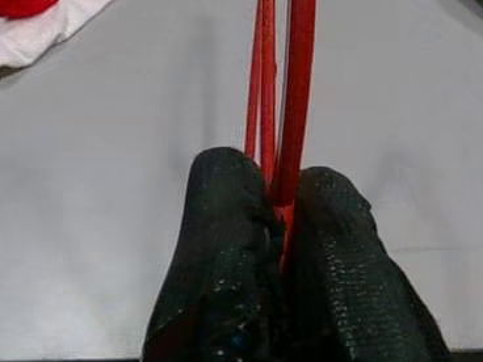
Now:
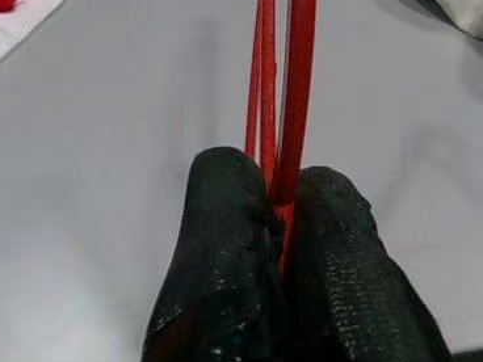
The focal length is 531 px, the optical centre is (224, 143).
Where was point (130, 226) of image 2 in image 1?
hidden
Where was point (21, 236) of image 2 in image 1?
[94, 197]
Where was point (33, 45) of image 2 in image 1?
[105, 20]
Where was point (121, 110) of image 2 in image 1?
[188, 90]
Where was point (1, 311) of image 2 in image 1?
[75, 262]
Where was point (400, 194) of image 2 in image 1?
[459, 195]
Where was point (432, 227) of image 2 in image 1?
out of view
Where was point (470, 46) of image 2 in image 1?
out of view
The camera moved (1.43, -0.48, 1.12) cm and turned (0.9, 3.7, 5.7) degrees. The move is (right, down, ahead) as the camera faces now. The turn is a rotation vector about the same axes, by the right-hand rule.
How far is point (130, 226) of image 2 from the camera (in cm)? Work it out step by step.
Match in image 1: hidden, so can't triangulate
Depth by eye: about 22.2 cm
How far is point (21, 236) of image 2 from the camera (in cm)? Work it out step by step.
Match in image 1: (94, 197)
Lens distortion: small
Without the rotation = (94, 197) rotated by (-0.9, -3.7, -5.7) degrees = (63, 221)
Parallax in x = 63 - 21 = 42 px
Pixels from centre = 63 - 224 = -161 px
Depth = (focal length * move right - pixels from centre * move ahead) / parallax = (531 * 1.43 - (-161) * 1.12) / 42 = (759.33 - (-180.32)) / 42 = 939.65 / 42 = 22.4 cm
